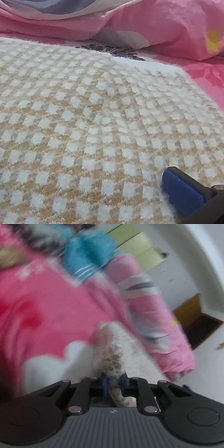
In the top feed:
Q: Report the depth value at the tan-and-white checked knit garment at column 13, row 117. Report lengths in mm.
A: 161 millimeters
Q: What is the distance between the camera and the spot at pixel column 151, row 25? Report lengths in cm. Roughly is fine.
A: 49 centimeters
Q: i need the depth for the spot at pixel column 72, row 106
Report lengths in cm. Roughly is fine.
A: 18 centimeters
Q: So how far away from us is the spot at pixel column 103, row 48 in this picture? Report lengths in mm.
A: 530 millimeters
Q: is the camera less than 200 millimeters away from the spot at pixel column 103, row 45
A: nope
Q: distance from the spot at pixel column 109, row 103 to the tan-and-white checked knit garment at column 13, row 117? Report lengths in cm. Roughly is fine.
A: 7 centimeters
